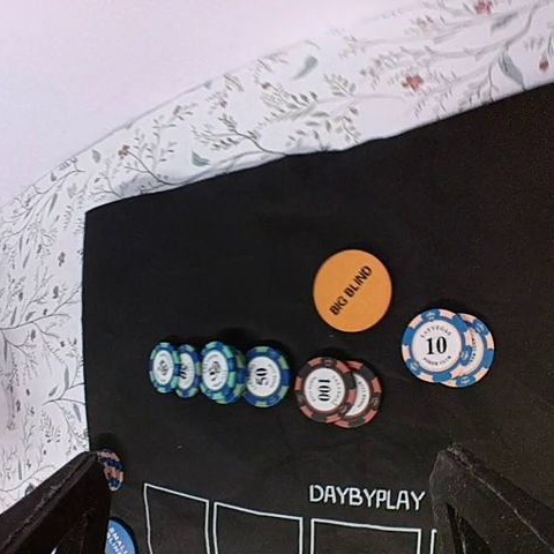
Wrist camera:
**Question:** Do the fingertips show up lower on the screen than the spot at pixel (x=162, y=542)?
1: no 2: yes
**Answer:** 1

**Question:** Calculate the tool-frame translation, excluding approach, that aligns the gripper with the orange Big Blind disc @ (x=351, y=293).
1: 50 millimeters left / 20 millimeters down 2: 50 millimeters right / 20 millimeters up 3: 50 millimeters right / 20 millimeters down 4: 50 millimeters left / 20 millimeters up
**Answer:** 3

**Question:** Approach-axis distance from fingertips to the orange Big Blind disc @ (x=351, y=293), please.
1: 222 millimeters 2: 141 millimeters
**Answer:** 2

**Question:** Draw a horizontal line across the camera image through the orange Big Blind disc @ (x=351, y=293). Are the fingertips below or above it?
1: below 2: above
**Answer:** 1

